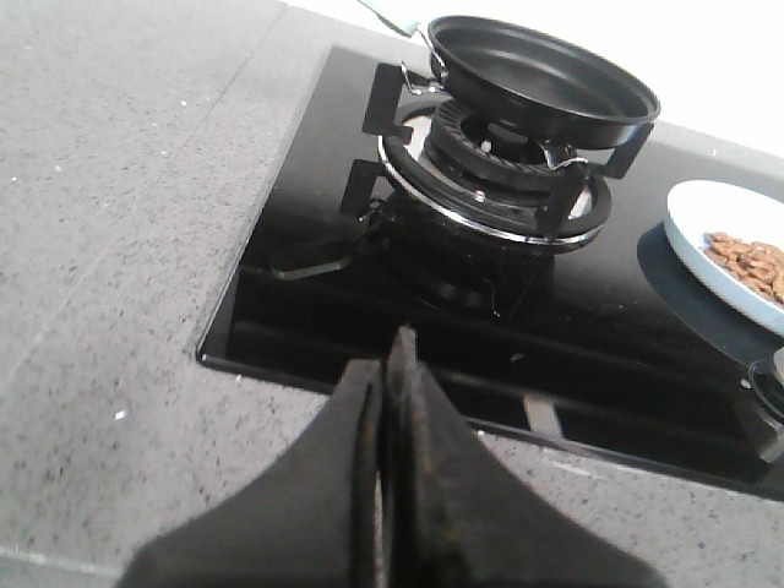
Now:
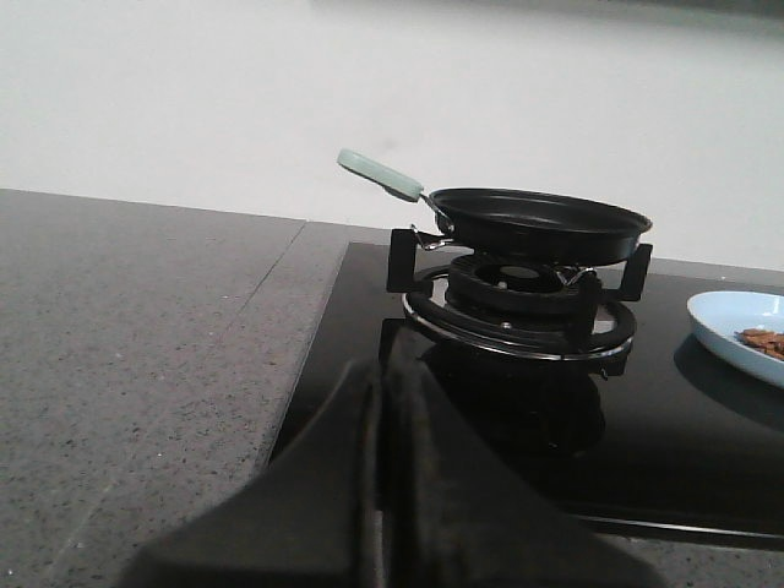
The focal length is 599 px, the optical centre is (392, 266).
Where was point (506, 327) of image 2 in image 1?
[479, 198]
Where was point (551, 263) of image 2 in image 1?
[542, 141]
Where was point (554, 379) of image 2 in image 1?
[514, 257]
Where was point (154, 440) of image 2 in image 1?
[92, 284]
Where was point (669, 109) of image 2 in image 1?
out of view
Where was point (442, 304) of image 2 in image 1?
[419, 154]
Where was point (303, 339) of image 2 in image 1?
[263, 175]
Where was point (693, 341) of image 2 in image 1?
[661, 231]
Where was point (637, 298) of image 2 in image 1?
[621, 176]
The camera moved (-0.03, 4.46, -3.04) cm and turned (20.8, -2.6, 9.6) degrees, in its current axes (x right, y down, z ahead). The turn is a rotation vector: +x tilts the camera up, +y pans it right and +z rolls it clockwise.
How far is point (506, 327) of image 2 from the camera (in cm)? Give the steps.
Same point in image 1: (479, 198)
Lens distortion: small
Corrected for the turn = (479, 198) rotated by (-20.8, 2.6, -9.6) degrees = (515, 402)
Parallax in y = 402 - 327 = 75 px
Pixels from centre = 402 - 266 = 136 px
Depth = (focal length * move down - pixels from centre * move ahead) / parallax = (599 * 4.46 - 136 * (-3.04)) / 75 = (2671.54 - (-413.44)) / 75 = 3084.98 / 75 = 41.1 cm
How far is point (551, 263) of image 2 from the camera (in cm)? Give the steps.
Same point in image 1: (542, 141)
Lens distortion: small
Corrected for the turn = (542, 141) rotated by (-20.8, 2.6, -9.6) degrees = (564, 334)
Parallax in y = 334 - 263 = 71 px
Pixels from centre = 334 - 266 = 68 px
Depth = (focal length * move down - pixels from centre * move ahead) / parallax = (599 * 4.46 - 68 * (-3.04)) / 71 = (2671.54 - (-206.72)) / 71 = 2878.26 / 71 = 40.5 cm
